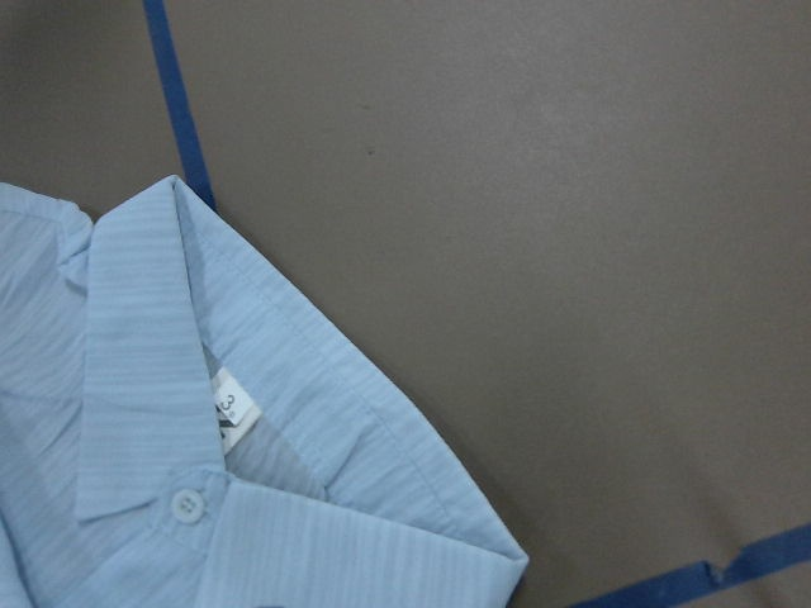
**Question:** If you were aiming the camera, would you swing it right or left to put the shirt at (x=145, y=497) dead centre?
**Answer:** left

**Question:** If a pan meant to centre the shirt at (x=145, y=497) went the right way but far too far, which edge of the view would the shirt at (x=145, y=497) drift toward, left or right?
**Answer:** right

